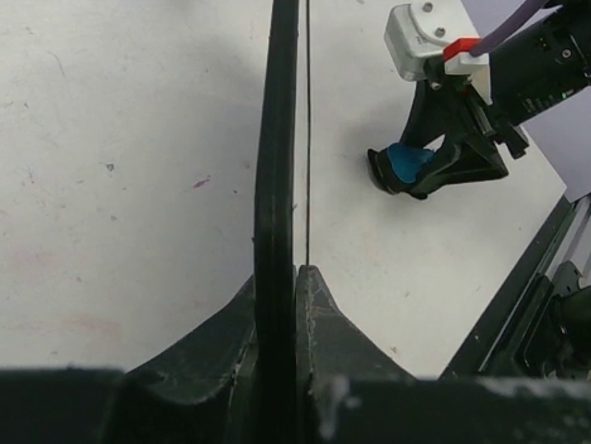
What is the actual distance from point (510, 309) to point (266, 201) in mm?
444

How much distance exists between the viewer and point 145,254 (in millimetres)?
287

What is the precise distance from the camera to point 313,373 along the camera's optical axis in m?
0.076

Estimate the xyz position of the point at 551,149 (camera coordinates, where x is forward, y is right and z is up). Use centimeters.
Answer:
(74.1, 35.4, 10.0)

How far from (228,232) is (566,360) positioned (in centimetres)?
33.6

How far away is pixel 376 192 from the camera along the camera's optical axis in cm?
43.8

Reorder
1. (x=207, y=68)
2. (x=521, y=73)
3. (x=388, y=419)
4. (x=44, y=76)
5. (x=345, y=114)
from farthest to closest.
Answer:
(x=345, y=114) → (x=207, y=68) → (x=521, y=73) → (x=44, y=76) → (x=388, y=419)

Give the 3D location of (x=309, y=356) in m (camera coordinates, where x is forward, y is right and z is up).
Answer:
(0.084, 0.002, -0.021)

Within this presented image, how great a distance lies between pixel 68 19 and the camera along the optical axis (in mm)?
330

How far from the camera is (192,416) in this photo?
0.043 metres

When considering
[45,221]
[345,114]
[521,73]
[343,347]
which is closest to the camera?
[343,347]

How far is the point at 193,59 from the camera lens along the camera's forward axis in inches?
15.00

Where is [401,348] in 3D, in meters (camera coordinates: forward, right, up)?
(0.369, 0.072, -0.086)

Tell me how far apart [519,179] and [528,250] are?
4.07 inches

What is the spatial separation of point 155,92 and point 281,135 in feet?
0.895

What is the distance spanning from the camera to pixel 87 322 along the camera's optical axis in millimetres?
252

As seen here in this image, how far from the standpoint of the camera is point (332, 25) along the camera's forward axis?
20.66 inches

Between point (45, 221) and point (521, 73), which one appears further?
point (521, 73)

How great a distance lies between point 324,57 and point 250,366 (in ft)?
1.447

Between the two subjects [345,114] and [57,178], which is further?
[345,114]

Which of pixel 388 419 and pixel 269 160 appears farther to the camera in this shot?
pixel 269 160

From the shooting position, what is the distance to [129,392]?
37mm

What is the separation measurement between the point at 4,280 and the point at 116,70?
15.3 cm
